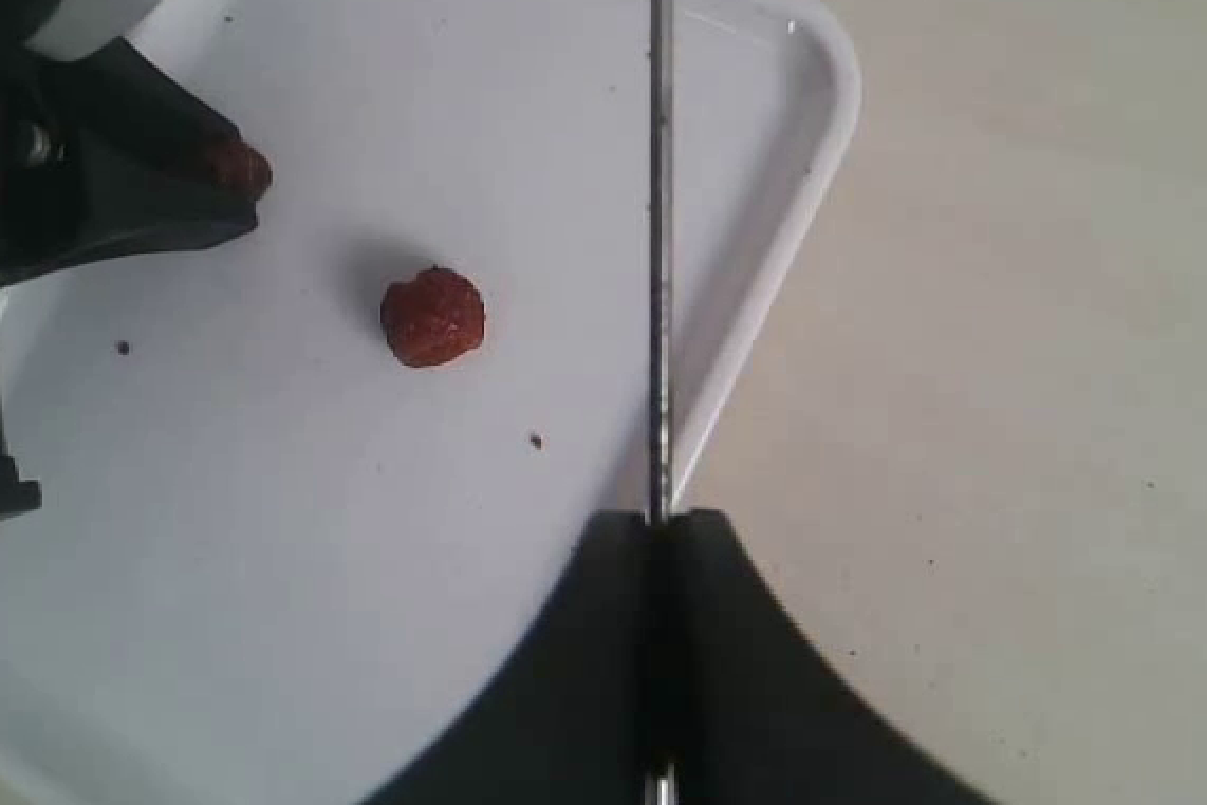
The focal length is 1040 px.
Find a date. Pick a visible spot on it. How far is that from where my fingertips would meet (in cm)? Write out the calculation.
Where the fingertips would meet: pixel (661, 591), depth: about 12.0 cm
Date: pixel (434, 315), depth: about 24.9 cm
Ahead = object depth - fingertip depth = 24.9 - 12.0 = 12.9 cm
Right of the fingertips: about -5.3 cm
Down from the fingertips: about -3.0 cm
Straight-line distance = sqrt(ahead^2 + right^2 + down^2) = sqrt(12.9^2 + (-5.3)^2 + (-3.0)^2) = 14.3 cm
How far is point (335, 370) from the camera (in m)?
0.269
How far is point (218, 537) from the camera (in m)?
0.265
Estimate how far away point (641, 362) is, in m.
0.260
